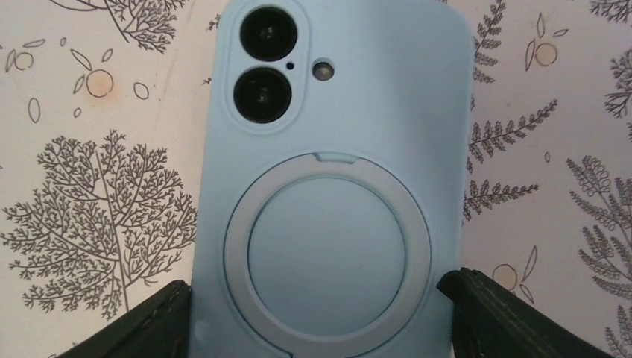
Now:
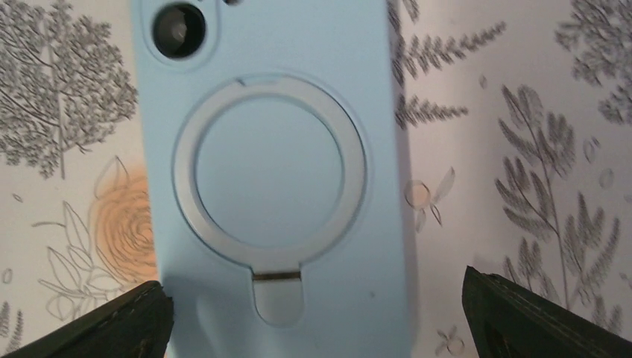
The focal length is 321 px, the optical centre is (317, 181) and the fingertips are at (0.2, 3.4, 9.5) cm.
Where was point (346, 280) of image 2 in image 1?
out of view
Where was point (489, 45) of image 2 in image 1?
[546, 122]
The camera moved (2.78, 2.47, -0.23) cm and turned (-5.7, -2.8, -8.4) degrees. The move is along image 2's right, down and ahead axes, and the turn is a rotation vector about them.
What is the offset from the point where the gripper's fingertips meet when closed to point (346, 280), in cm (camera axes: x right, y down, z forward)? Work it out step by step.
Match in image 1: out of view, so can't triangulate
Estimated depth ≈ 9.9 cm
Right of the camera = (x - centre x) × depth / focal length = (346 - 317) × 9.9 / 321 = 0.9 cm
Down from the camera = (y - centre y) × depth / focal length = (280 - 181) × 9.9 / 321 = 3.1 cm
Offset = (right, down, depth) - fingertips = (0.9, 3.1, 9.9) - (0.2, 3.4, 9.5) = (0.7, -0.3, 0.4) cm
Between the fingers? yes
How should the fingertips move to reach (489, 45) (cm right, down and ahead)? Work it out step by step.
Match in image 1: (546, 122)
Lens distortion: small
Corrected for the turn = (546, 122) rotated by (5.7, 2.8, 8.4) degrees = (584, 123)
Disparity in x = 584 - 489 = 95 px
Pixels from centre = 584 - 317 = 267 px
Depth = (focal length × move right - pixels from centre × move ahead) / disparity = (321 × 2.78 - 267 × (-0.23)) / 95 = (892.38 - (-61.41)) / 95 = 953.79 / 95 = 10.0 cm
Right of the camera = (x - centre x) × depth / focal length = (489 - 317) × 10.0 / 321 = 5.4 cm
Down from the camera = (y - centre y) × depth / focal length = (45 - 181) × 10.0 / 321 = -4.2 cm
Offset = (right, down, depth) - fingertips = (5.4, -4.2, 10.0) - (0.2, 3.4, 9.5) = (5.2, -7.6, 0.5) cm
Between the fingers? no
